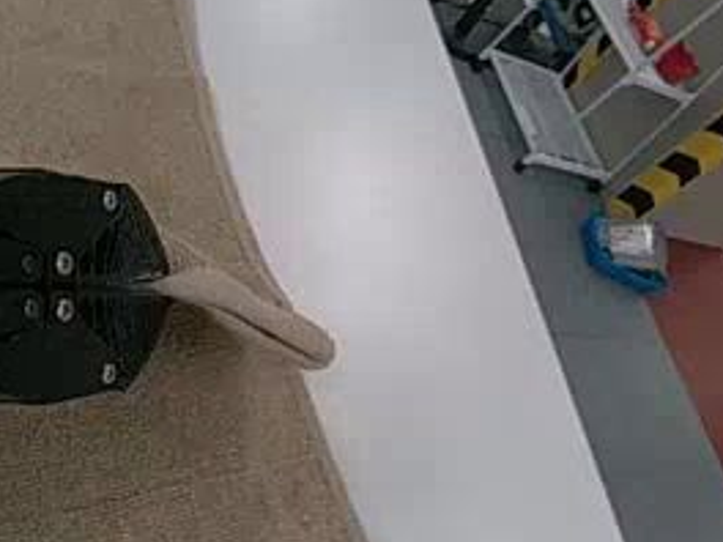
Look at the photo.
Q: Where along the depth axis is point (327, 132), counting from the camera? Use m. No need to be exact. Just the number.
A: 0.41
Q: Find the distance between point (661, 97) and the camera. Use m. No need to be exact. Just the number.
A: 2.10
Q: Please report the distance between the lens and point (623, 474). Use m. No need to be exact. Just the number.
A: 1.56
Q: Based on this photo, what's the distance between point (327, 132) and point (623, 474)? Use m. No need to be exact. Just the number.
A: 1.50
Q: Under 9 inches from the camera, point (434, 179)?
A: No.
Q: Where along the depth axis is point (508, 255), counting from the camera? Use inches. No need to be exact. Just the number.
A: 17
